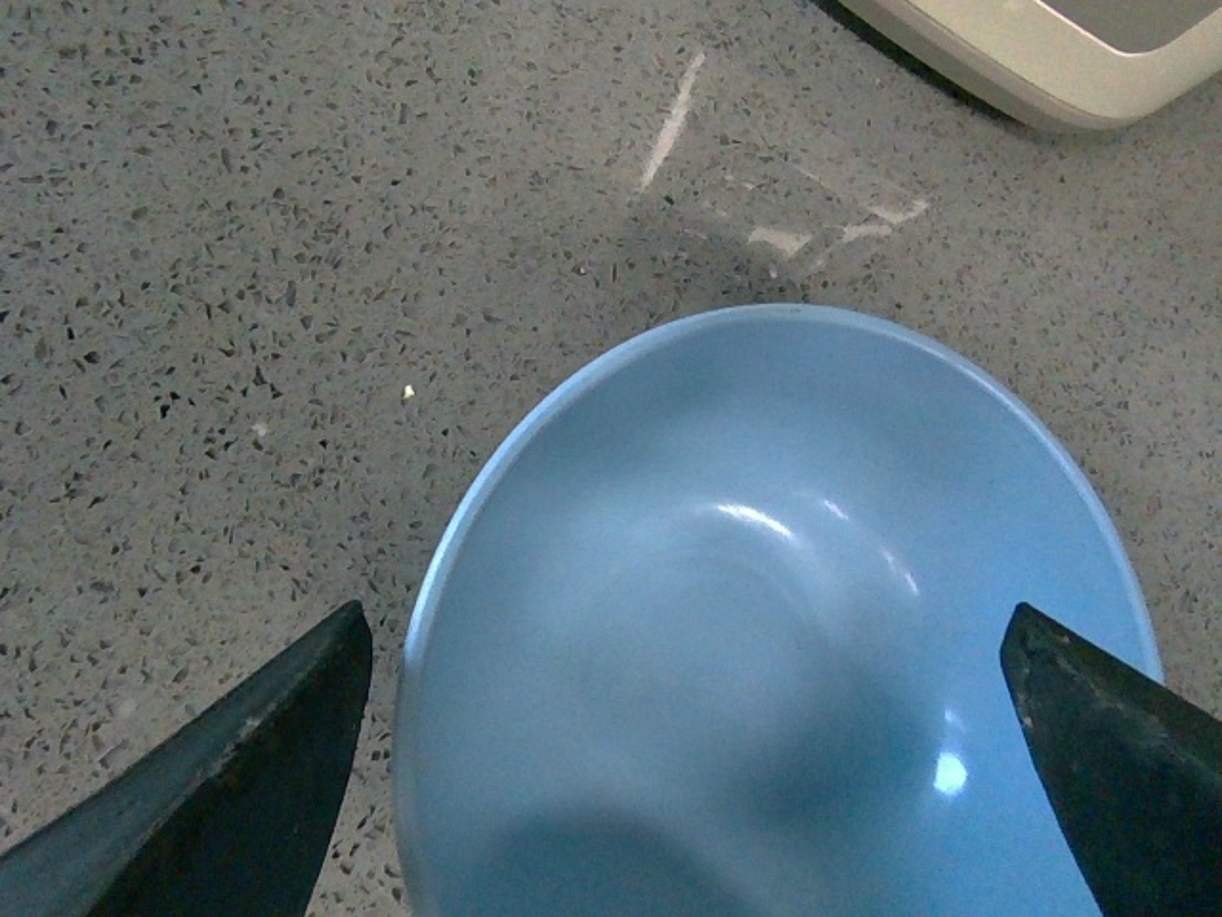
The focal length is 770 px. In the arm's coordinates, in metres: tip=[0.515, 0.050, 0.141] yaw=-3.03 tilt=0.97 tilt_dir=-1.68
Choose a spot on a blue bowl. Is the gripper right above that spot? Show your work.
Blue bowl: at (701, 686)
Going straight down, the gripper lands at: (577, 678)
Offset right in the picture ≈ 0.026 m
Offset up in the picture ≈ 0.000 m
Picture right, in the arm's axes = (cos(yaw), sin(yaw)) = (cos(-3.03), sin(-3.03)) = (-0.994, -0.111)
Picture up, in the arm's axes = (-sin(yaw), cos(yaw)) = (0.111, -0.994)
Move = offset right × picture right + offset up × picture up = 0.026 × (-0.994, -0.111) + 0.000 × (0.111, -0.994) = (-0.026, -0.003) m
Target = tip + move = (0.515, 0.050) + (-0.026, -0.003) = (0.489, 0.047) m
Distance to move = √((-0.026)² + (-0.003)²) = 0.026 m
Lined up (within 0.02 m)? 0.026 ≥ 0.02, so no
